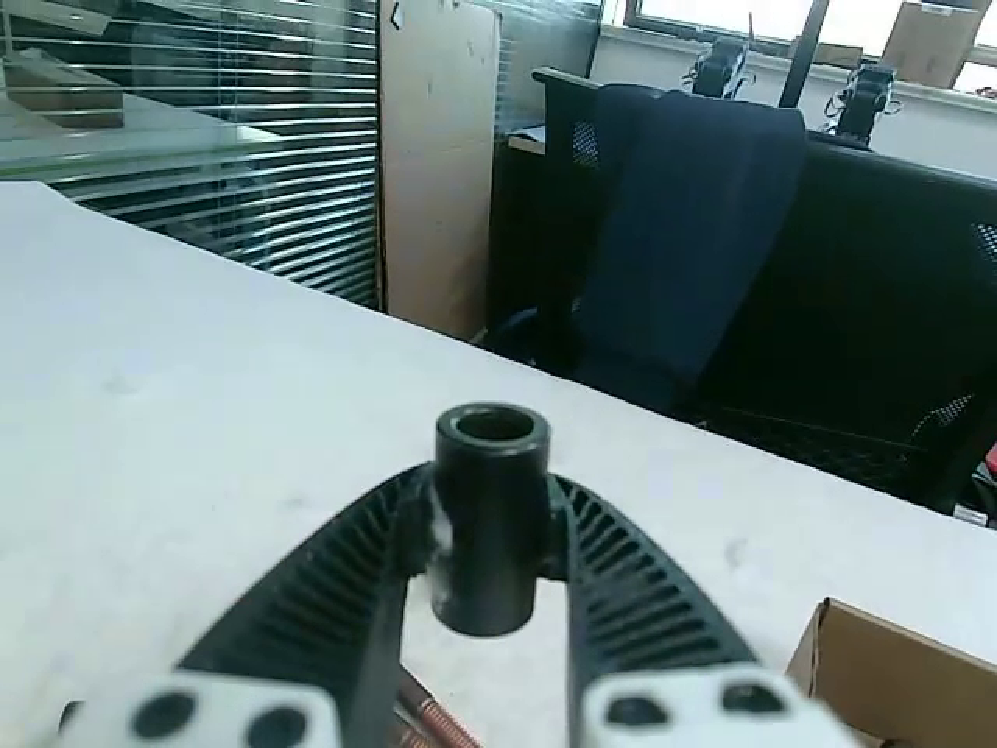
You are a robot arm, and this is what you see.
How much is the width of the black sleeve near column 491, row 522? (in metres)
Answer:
0.021 metres.
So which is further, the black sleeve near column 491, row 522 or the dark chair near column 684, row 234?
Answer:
The dark chair.
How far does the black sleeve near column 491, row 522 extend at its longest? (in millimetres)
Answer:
43 millimetres.
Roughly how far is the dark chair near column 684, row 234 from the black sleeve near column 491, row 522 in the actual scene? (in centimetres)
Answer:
50.1 centimetres.
